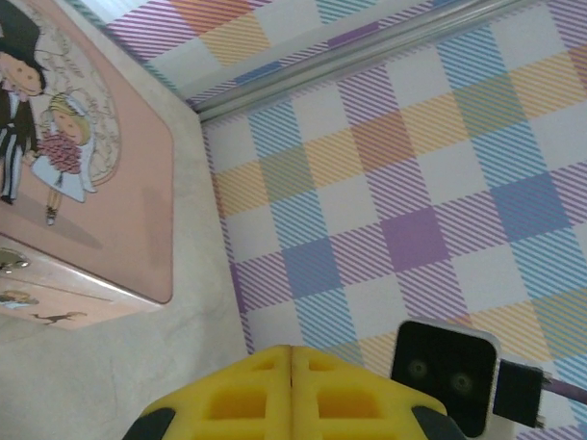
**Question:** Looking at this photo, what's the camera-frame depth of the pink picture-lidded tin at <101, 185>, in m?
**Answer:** ~0.239 meters

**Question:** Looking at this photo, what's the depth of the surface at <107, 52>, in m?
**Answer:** ~0.449 meters

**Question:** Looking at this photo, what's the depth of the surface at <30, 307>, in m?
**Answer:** ~0.233 meters

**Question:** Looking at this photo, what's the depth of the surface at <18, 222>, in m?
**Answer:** ~0.174 meters

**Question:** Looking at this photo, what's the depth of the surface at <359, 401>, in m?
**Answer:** ~0.071 meters

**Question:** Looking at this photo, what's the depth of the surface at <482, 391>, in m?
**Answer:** ~0.154 meters

